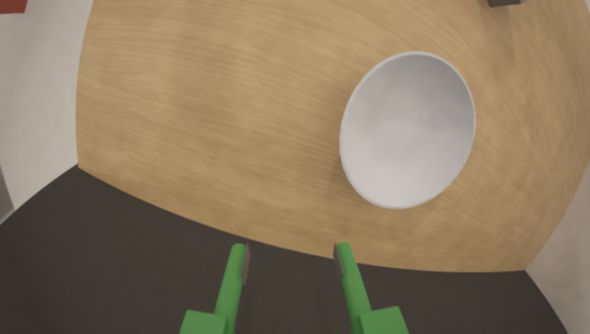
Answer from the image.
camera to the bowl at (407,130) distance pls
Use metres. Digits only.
0.22
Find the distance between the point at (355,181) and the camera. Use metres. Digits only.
0.20
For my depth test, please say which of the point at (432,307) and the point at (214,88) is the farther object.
point at (432,307)
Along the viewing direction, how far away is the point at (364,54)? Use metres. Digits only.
0.19
